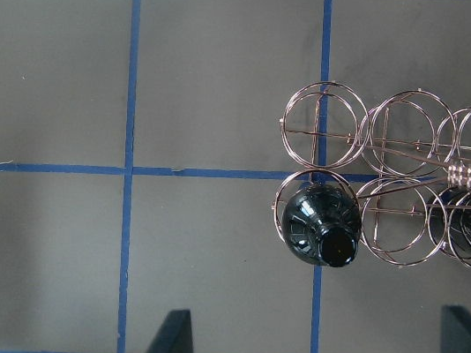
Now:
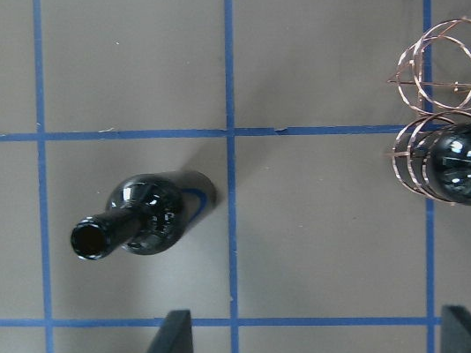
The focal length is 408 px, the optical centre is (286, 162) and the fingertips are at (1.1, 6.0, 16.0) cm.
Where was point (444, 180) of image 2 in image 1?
[292, 241]
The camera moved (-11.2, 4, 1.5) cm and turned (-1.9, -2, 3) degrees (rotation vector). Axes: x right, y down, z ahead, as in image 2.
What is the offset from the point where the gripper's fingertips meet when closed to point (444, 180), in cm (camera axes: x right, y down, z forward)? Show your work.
Same point in image 1: (292, 241)
Lens distortion: small
Corrected for the turn = (292, 241) rotated by (1.9, 2, -3) degrees = (310, 226)
Parallax in x = 310 − 444 = -134 px
Pixels from centre = 310 − 286 = 24 px
Depth = (focal length × move right − pixels from centre × move ahead) / parallax = (408 × (-11.2) − 24 × 1.5) / (-134) = (-4569.6 − 36) / (-134) = -4605.6 / (-134) = 34.4 cm
Right of the camera = (x − centre x) × depth / focal length = (444 − 286) × 34.4 / 408 = 13.3 cm
Down from the camera = (y − centre y) × depth / focal length = (180 − 162) × 34.4 / 408 = 1.5 cm
Offset = (right, down, depth) − fingertips = (13.3, 1.5, 34.4) − (1.1, 6.0, 16.0) = (12.2, -4.5, 18.4) cm
Would the fingertips close on that exact spot? no
